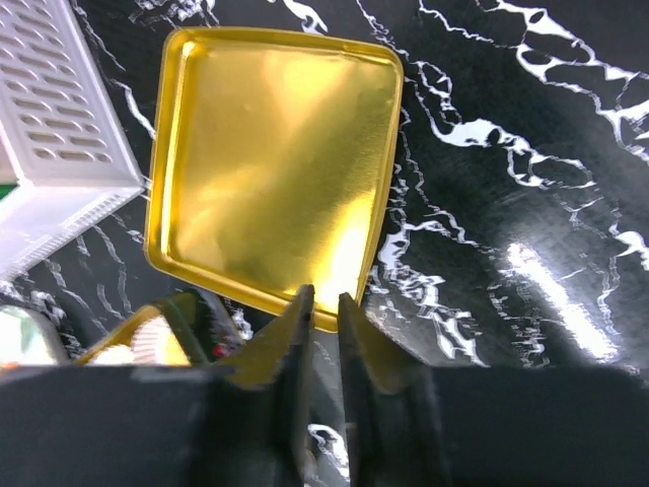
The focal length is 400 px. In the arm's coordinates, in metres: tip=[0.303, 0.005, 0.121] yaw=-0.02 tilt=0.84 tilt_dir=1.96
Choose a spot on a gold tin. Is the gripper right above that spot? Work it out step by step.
Gold tin: at (278, 121)
Where the gripper would land: (397, 259)
Error right in the picture ≈ -0.062 m
Error up in the picture ≈ 0.083 m
Picture right, in the arm's axes = (cos(yaw), sin(yaw)) = (cos(-0.02), sin(-0.02)) = (1.000, -0.020)
Picture up, in the arm's axes = (-sin(yaw), cos(yaw)) = (0.020, 1.000)
Move = error right × picture right + error up × picture up = -0.062 × (1.000, -0.020) + 0.083 × (0.020, 1.000) = (-0.060, 0.084) m
Goal = tip + move = (0.303, 0.005) + (-0.060, 0.084) = (0.243, 0.089) m
Length of the move = √((-0.060)² + 0.084²) = 0.103 m
Lined up (within 0.02 m)? 0.103 ≥ 0.02, so no
